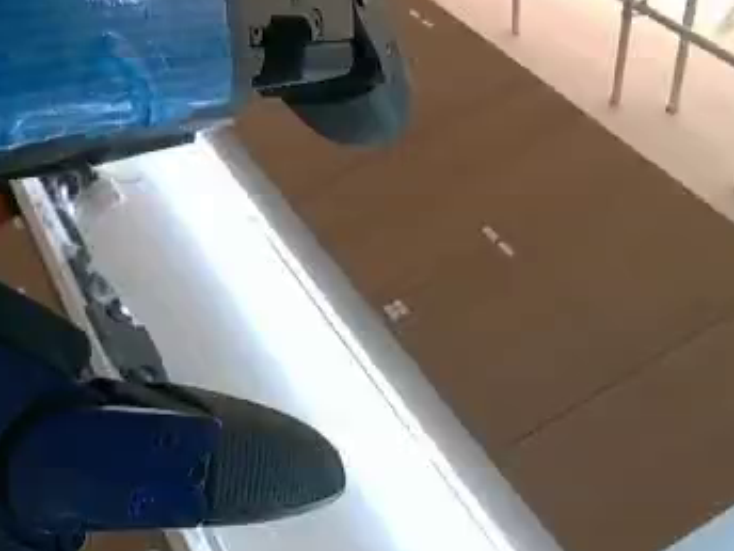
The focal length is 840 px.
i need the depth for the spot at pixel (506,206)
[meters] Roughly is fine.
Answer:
2.62 m or so.
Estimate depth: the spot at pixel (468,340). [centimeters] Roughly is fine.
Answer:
Its depth is about 236 cm.
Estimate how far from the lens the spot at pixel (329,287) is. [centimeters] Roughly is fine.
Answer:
About 259 cm.
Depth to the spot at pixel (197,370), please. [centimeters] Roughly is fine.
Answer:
It's roughly 246 cm from the lens.
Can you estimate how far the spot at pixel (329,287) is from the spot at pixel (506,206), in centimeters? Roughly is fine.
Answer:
My estimate is 59 cm.
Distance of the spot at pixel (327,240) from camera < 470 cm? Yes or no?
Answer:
yes
